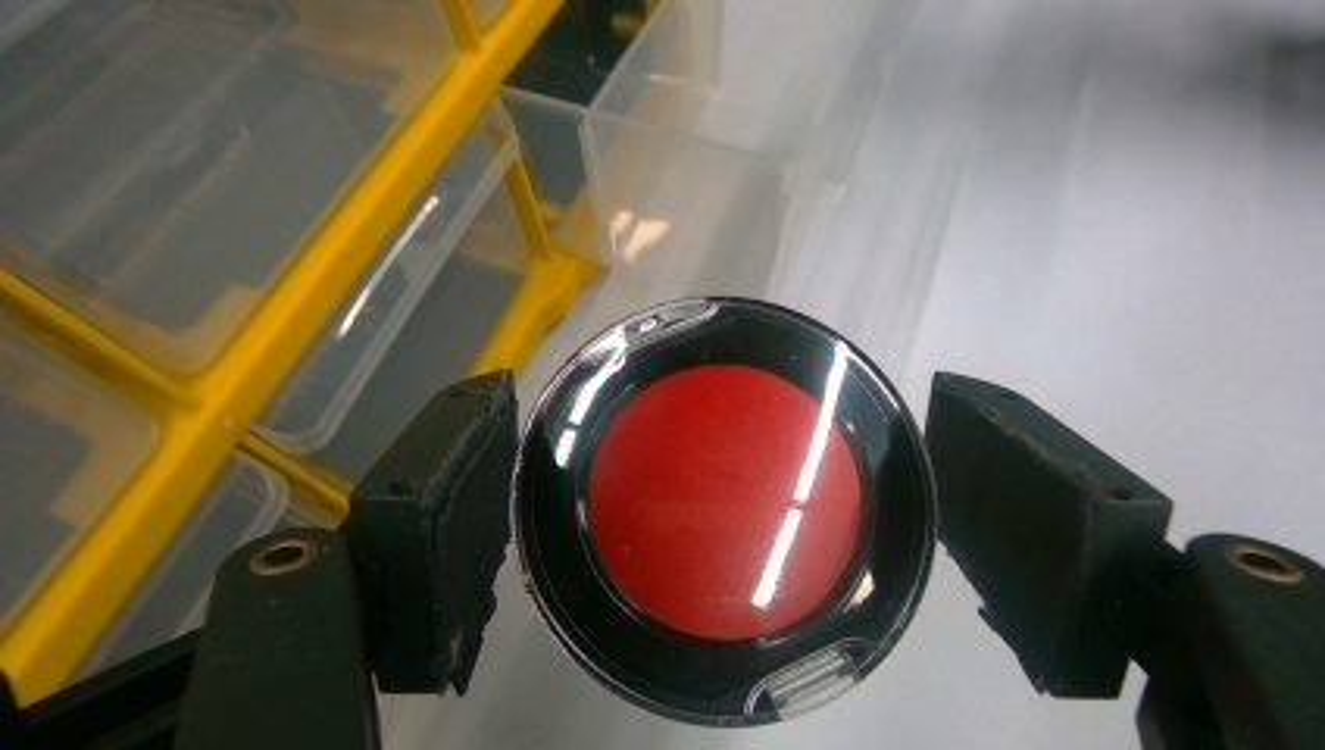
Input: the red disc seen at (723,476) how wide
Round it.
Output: roughly 3cm
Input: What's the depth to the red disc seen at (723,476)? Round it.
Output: roughly 9cm
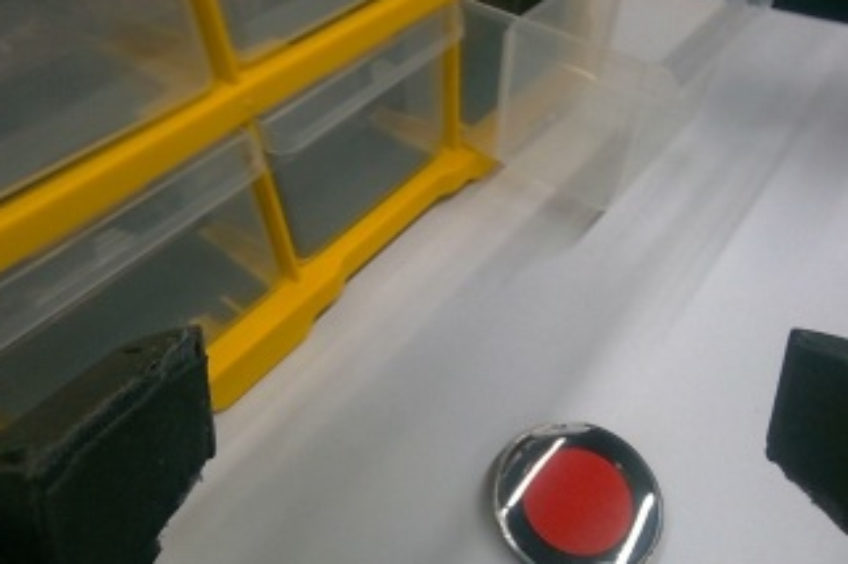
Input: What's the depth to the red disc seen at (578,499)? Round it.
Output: roughly 22cm
